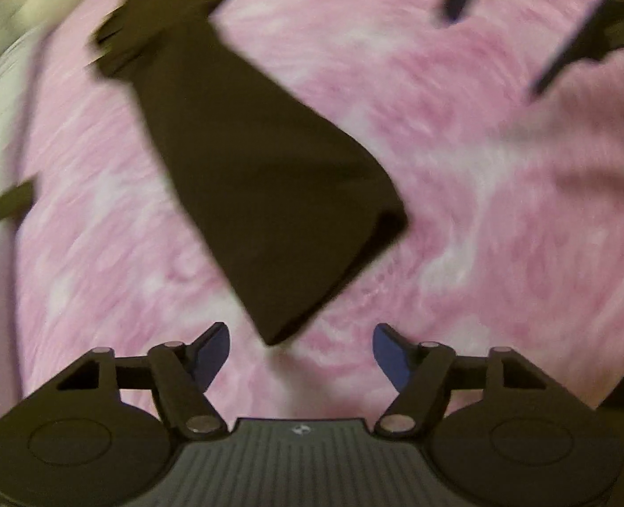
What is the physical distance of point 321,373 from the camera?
0.513ft

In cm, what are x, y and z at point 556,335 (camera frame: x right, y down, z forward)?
(11.3, 3.8, 11.7)

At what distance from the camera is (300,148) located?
0.668ft

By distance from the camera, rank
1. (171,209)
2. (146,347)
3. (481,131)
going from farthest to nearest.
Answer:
(171,209) > (146,347) > (481,131)

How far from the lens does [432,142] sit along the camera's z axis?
0.566ft

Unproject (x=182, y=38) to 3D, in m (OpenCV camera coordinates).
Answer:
(-0.173, -0.291, 0.348)

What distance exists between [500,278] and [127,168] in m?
0.35

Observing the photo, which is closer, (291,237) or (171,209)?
(291,237)

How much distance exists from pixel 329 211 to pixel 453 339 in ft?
0.31

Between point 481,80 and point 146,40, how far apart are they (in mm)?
483

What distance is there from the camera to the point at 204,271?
0.703 ft

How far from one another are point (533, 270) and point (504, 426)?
106 mm

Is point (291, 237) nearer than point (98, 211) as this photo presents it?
Yes

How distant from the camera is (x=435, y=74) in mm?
186

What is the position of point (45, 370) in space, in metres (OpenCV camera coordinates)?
(-0.299, 0.132, 0.261)

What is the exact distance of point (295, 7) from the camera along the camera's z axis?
0.928 ft

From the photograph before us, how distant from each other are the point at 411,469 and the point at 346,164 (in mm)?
166

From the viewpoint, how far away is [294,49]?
0.842 ft

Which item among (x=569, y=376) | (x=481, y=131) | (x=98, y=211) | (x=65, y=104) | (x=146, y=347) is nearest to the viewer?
(x=569, y=376)

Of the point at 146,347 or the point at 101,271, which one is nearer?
the point at 146,347

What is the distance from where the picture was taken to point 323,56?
0.24 meters

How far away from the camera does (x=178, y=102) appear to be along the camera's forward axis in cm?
28.7

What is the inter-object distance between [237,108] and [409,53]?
14.4 centimetres
